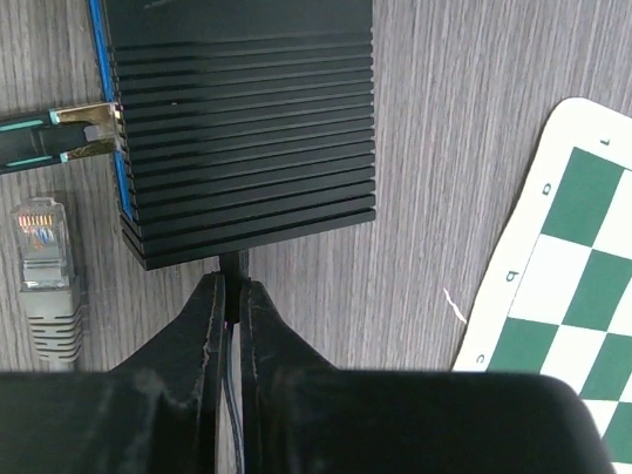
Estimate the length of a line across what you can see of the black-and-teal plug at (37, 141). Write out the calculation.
True size ≈ 1.2 cm
Endpoints: (32, 113), (43, 166)
Size in the image = sqrt((43 - 32)^2 + (166 - 113)^2) = 54 px
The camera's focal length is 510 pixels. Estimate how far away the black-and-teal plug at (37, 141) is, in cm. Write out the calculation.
Distance = focal length * true size / size in the image = 510 * 1.2 / 54 = 11.3 cm
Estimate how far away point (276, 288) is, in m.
0.168
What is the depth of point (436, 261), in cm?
19.2
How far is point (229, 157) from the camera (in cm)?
11.7
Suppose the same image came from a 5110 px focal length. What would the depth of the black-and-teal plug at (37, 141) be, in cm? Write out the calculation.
Distance = focal length * true size / size in the image = 5110 * 1.2 / 54 = 113.6 cm
